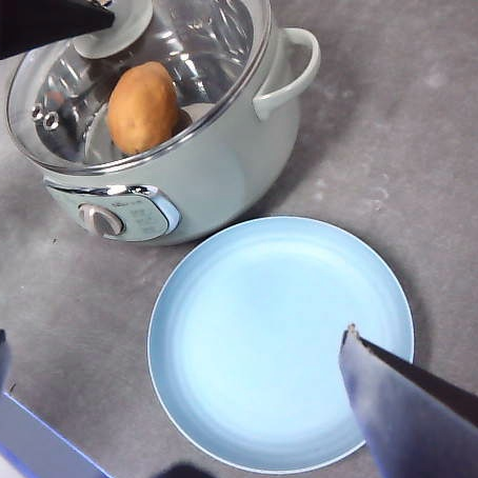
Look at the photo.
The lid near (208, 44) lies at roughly 0.46 m from the camera.
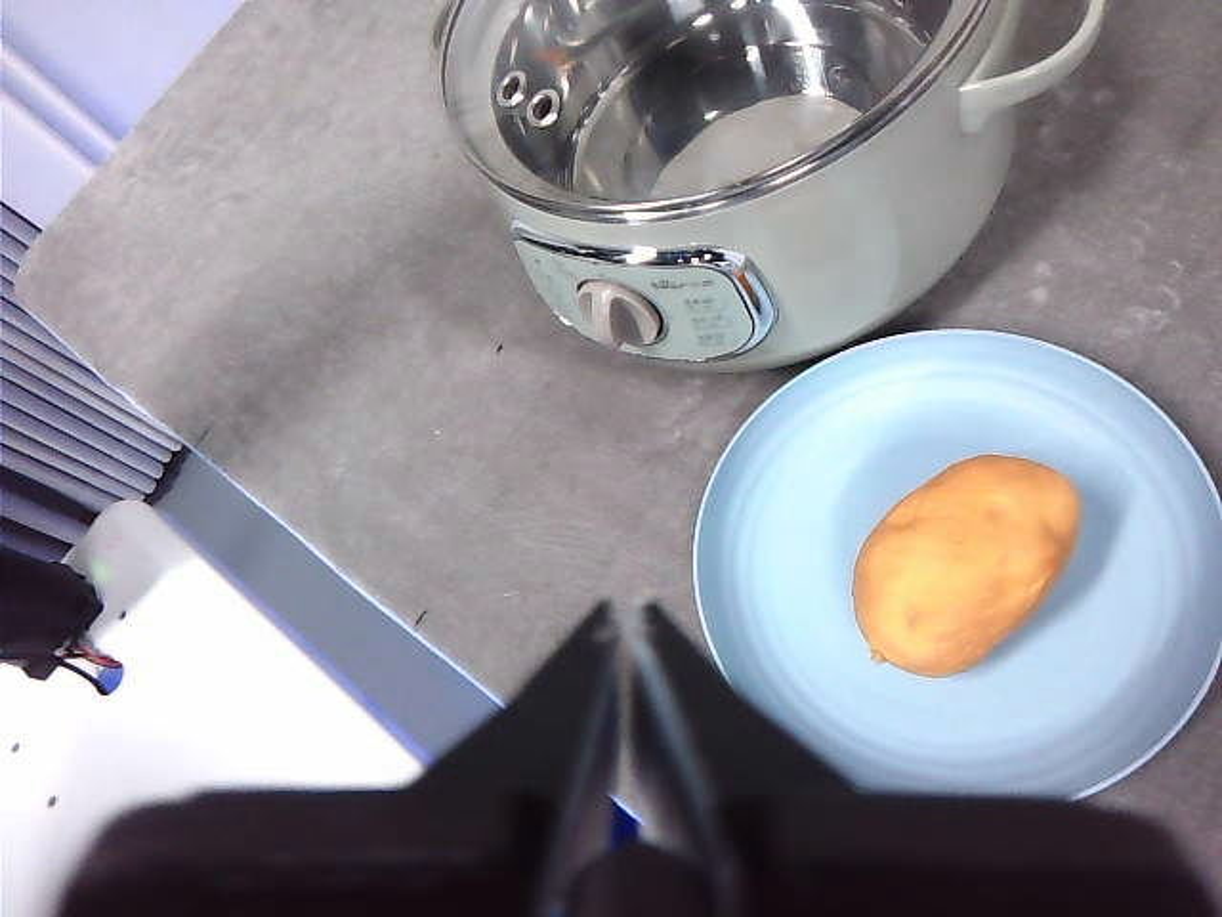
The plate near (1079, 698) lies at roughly 0.32 m from the camera.
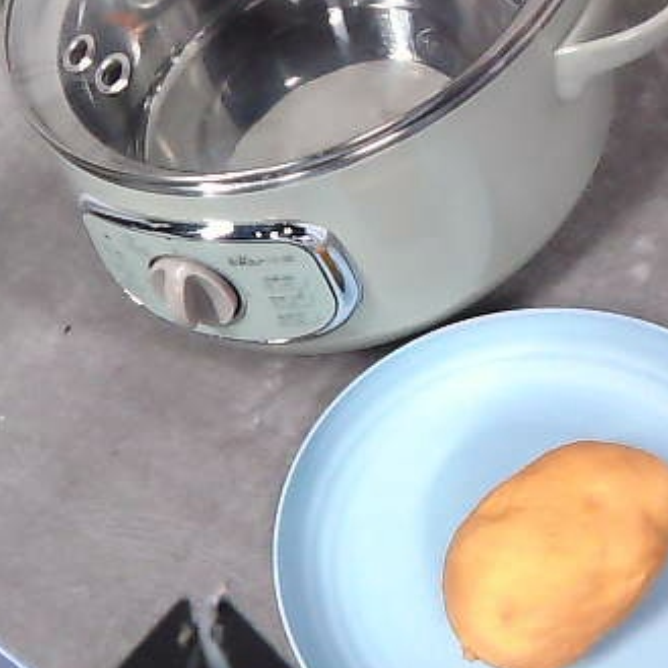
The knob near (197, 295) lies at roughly 0.37 m from the camera.
